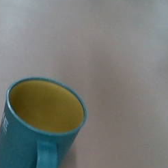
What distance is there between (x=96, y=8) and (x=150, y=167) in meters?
0.62

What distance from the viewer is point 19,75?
1.433 ft

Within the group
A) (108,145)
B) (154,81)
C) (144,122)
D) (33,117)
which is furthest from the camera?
(154,81)

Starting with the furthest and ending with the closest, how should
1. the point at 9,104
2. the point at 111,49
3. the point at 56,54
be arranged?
the point at 111,49 → the point at 56,54 → the point at 9,104

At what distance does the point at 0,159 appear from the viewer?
26.4cm

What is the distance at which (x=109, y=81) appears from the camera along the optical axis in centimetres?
53.3

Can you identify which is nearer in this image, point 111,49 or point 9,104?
point 9,104

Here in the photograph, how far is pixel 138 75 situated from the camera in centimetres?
60.1

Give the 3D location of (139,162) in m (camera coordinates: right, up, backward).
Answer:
(0.078, -0.111, -0.379)

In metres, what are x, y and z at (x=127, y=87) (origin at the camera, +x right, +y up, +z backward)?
(0.085, -0.008, -0.539)

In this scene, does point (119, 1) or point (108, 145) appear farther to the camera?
point (119, 1)

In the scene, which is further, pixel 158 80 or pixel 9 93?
pixel 158 80

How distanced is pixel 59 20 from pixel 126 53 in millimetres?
187

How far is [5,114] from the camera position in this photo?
0.24m

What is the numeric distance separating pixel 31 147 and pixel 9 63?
0.840 ft

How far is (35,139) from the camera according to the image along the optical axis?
0.23 meters

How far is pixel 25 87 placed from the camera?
0.27m

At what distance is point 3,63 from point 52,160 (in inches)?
10.78

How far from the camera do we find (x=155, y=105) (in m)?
0.52

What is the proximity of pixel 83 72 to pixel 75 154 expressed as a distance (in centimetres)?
21.2

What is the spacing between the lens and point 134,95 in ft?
1.72

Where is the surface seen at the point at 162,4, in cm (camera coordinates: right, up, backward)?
(34.4, 35.0, -126.7)

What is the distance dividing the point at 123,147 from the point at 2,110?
182mm
